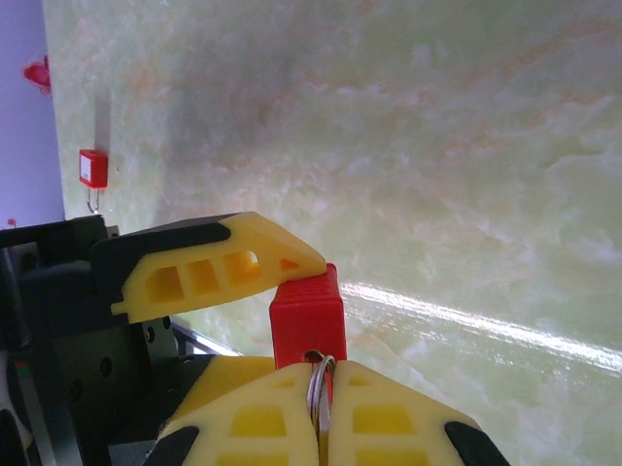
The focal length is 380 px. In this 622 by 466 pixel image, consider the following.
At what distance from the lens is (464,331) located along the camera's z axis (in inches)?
9.96

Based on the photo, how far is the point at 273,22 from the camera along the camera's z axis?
1.008 feet

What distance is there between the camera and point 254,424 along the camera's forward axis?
0.236 feet

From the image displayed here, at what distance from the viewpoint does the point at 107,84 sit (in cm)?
47.7

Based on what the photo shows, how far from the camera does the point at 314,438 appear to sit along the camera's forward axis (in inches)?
2.41

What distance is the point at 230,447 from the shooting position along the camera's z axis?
0.193 ft

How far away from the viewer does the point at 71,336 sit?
10.7 cm

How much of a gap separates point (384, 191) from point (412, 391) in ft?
0.69

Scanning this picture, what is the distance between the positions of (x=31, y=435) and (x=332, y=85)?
0.26 m

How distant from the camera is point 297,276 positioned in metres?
0.12

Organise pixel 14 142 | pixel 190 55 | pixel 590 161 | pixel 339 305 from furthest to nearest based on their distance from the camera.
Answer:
pixel 14 142 → pixel 190 55 → pixel 590 161 → pixel 339 305

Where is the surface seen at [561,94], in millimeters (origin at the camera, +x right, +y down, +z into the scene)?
(133, -75, 202)

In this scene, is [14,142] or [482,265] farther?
[14,142]

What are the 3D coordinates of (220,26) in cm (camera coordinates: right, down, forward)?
(-8.6, -19.0, 34.4)

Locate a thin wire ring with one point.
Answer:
(319, 393)

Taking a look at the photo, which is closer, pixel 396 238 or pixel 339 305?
pixel 339 305

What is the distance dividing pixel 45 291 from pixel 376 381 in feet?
0.31

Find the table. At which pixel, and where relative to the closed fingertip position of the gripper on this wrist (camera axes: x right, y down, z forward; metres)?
(487,146), offset (0.103, -0.089, 0.134)

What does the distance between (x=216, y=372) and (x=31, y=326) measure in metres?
0.07
